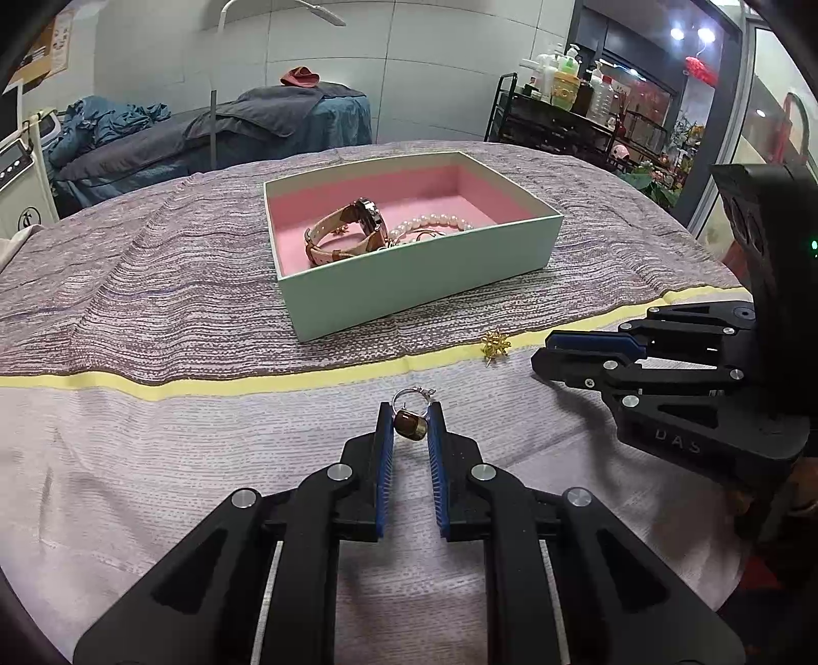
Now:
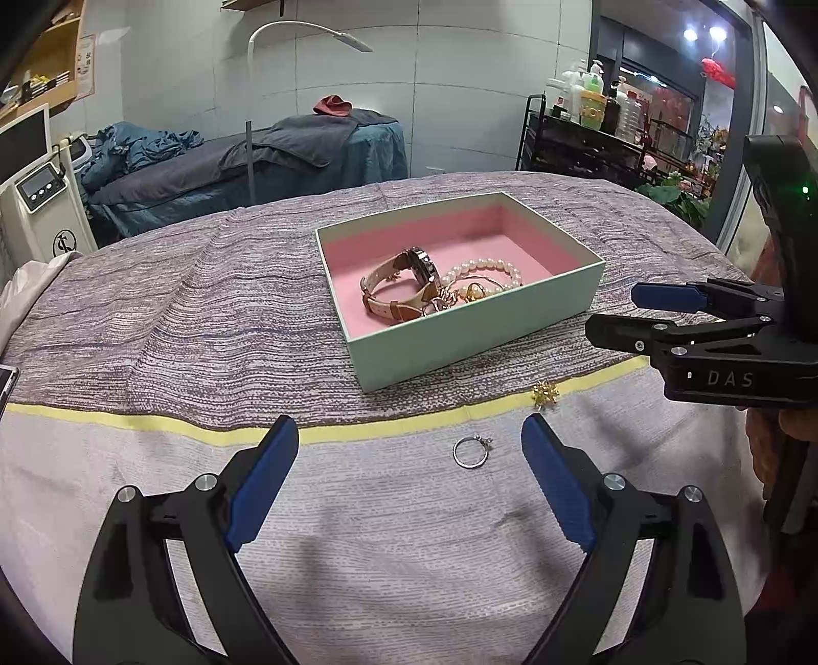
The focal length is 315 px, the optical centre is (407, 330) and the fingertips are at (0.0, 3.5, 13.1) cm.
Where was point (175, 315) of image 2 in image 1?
[122, 274]
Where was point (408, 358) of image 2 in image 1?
[343, 304]
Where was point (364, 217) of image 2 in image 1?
[312, 171]
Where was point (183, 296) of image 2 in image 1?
[132, 256]
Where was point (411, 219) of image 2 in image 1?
[362, 175]
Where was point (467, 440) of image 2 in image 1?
[407, 392]
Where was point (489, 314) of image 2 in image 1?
[433, 259]
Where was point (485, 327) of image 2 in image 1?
[428, 273]
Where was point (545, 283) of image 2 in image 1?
[495, 230]
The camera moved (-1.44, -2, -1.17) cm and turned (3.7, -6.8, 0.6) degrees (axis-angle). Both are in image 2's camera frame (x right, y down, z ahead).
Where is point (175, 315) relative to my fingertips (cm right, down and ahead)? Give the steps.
Match in image 1: (122, 274)
Lens distortion: too large to triangulate
Depth by eye ~ 22.9 cm
Right of the camera ~ -21.2 cm
Down from the camera ~ -1.3 cm
Offset = (right, down, depth) - fingertips = (-21.2, -1.3, 22.9) - (0.0, 3.5, 13.1) = (-21.2, -4.8, 9.8) cm
Would closing now pinch that exact spot? no
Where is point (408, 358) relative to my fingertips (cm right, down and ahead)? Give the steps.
Match in image 1: (343, 304)
Lens distortion: small
With the camera's turn undone = (343, 304) rotated by (-3.7, 6.8, -0.6) degrees = (381, 325)
Parallax in y = 325 - 358 = -33 px
Pixels from centre = 325 - 330 = -5 px
Depth = (focal length * move down - pixels from centre * move ahead) / parallax = (315 * (-2) - (-5) * (-1.17)) / (-33) = (-630 - 5.85) / (-33) = -635.85 / (-33) = 19.3 cm
Right of the camera = (x - centre x) * depth / focal length = (408 - 407) * 19.3 / 315 = 0.1 cm
Down from the camera = (y - centre y) * depth / focal length = (358 - 330) * 19.3 / 315 = 1.7 cm
Offset = (right, down, depth) - fingertips = (0.1, 1.7, 19.3) - (0.0, 3.5, 13.1) = (0.1, -1.8, 6.2) cm
Would closing now pinch that exact spot? no
